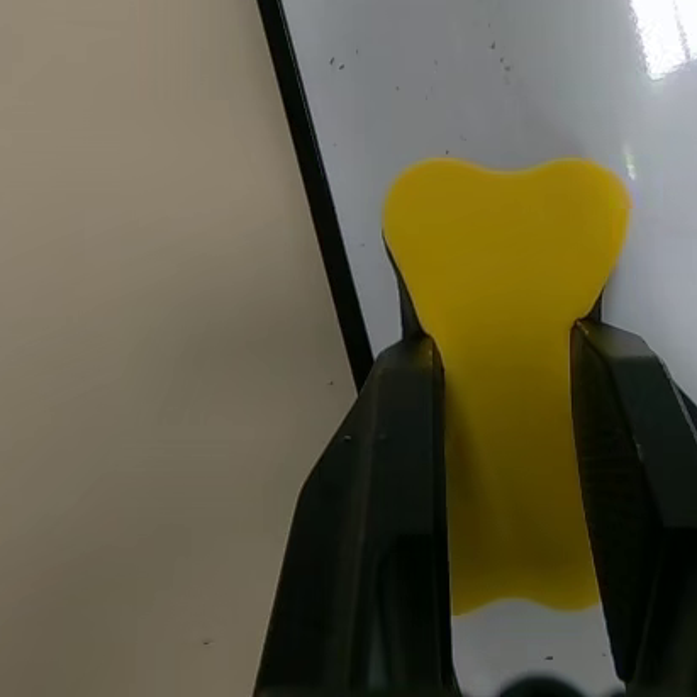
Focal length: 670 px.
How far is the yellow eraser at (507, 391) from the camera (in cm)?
9.3
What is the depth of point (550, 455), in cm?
9.3
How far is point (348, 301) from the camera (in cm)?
11.6
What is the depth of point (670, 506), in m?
0.063
